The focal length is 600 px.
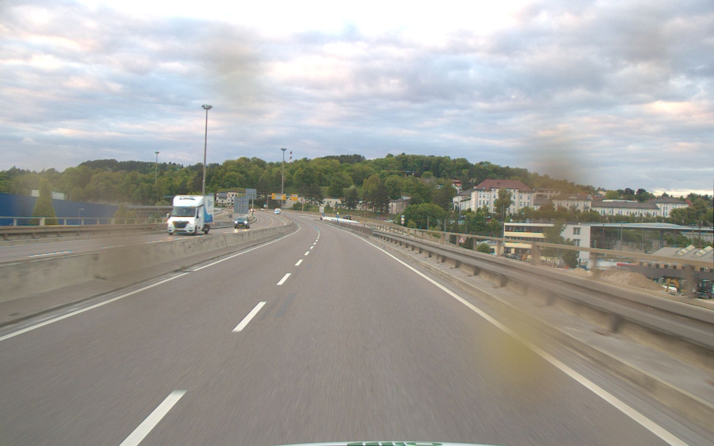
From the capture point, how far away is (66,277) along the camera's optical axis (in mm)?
11871

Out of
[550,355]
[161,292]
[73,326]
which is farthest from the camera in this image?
[161,292]

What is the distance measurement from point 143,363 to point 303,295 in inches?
240

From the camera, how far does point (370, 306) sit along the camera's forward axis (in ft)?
35.4

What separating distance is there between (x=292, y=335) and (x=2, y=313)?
14.9 ft

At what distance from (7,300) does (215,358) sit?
16.8 feet

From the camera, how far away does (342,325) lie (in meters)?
8.97

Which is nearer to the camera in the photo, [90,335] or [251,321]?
[90,335]

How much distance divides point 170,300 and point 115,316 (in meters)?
1.92

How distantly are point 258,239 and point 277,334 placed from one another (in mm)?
33815

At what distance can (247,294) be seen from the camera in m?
12.6

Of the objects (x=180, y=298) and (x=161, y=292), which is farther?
(x=161, y=292)

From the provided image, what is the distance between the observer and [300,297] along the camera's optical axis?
11978 millimetres

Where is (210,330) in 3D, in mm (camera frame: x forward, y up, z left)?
(8379, -1481, 2125)

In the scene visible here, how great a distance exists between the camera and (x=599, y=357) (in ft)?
21.7

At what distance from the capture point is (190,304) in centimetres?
1095

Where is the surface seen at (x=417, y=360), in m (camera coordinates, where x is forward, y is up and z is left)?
(6.62, -1.49, -0.60)

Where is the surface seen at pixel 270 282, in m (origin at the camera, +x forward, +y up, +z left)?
(14.81, -1.49, 2.27)

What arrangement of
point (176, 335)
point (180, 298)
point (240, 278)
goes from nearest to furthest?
1. point (176, 335)
2. point (180, 298)
3. point (240, 278)

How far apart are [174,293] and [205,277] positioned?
339 cm

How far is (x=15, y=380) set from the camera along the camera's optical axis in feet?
18.8

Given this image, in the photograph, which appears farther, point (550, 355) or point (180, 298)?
point (180, 298)

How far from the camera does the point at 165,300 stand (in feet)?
37.2
